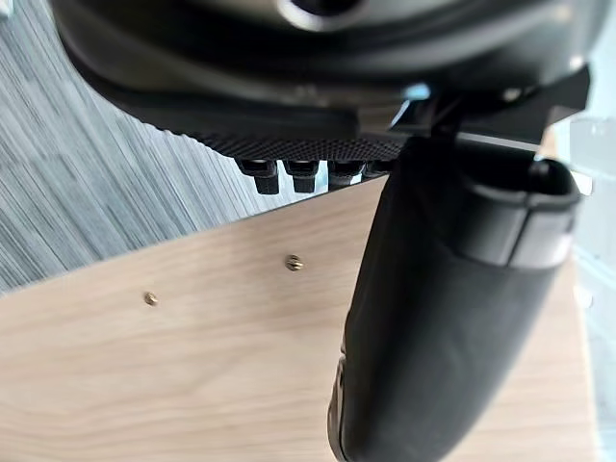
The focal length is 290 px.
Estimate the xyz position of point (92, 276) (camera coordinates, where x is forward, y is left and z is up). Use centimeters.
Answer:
(20.1, 15.9, -2.3)

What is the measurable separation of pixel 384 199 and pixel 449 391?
0.043 meters

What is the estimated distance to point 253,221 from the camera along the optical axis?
16.9 cm

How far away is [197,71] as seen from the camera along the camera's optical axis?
0.144 feet

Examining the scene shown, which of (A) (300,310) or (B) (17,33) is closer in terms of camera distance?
(A) (300,310)

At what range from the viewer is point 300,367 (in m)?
0.179

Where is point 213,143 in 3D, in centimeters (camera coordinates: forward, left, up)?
(7.6, 2.8, 2.6)

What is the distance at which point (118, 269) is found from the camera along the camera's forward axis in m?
0.195

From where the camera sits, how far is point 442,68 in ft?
0.140

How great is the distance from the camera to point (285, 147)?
0.070 meters

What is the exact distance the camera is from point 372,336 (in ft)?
0.213

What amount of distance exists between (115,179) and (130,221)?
0.129m

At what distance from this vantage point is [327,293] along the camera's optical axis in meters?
0.166

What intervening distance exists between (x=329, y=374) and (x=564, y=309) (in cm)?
12.8

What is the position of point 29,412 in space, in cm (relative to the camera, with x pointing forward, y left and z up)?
(24.1, 25.2, -14.6)

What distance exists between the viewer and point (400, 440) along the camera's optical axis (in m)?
0.069

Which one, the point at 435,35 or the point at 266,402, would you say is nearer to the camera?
the point at 435,35

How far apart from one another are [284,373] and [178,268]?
0.313 ft

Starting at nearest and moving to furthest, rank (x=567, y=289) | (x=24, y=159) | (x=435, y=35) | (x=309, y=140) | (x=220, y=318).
(x=435, y=35) → (x=309, y=140) → (x=567, y=289) → (x=220, y=318) → (x=24, y=159)

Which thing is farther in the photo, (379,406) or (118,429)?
(118,429)

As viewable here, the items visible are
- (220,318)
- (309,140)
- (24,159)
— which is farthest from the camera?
(24,159)

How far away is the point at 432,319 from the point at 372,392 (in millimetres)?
25

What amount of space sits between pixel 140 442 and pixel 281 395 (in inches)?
5.21
